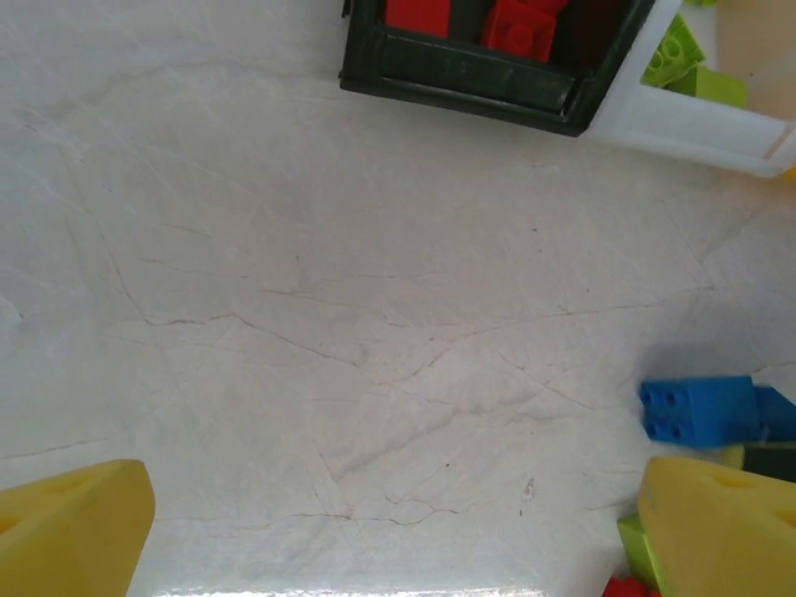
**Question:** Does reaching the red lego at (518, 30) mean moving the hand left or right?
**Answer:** For the red lego at (518, 30), it's right.

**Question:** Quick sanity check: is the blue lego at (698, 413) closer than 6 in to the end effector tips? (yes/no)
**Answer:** No

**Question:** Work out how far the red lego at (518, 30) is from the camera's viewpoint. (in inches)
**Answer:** Maybe 9.4 in.

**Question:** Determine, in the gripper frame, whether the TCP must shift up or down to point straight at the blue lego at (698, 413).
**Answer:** To aim directly at the blue lego at (698, 413), the end effector must shift, in its own frame, down.

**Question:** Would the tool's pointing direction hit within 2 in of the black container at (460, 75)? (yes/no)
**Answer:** No

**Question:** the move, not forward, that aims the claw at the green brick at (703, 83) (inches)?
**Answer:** Translate 6.4 in to the right and 2.5 in up.

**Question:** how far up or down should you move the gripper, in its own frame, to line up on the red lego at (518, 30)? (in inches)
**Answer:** The up/down offset of the red lego at (518, 30) from the tool axis, in the tool frame, is 3.4 in up.

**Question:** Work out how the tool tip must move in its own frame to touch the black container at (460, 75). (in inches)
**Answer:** Measured from the fingertips in the end effector's frame, the black container at (460, 75) lies 1.2 in to the right, 2.7 in up and 6.6 in forward.

